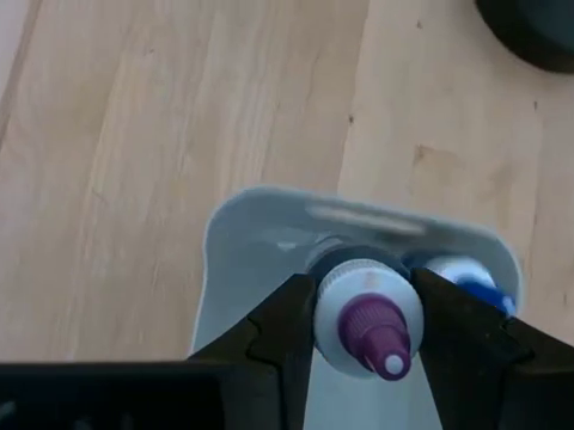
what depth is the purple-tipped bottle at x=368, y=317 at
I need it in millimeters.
80 millimeters.
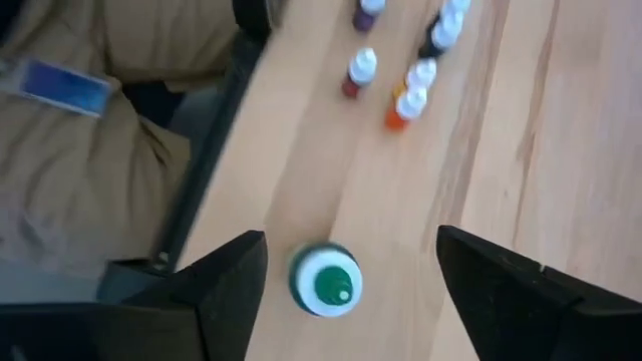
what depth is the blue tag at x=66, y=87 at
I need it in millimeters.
397 millimeters.
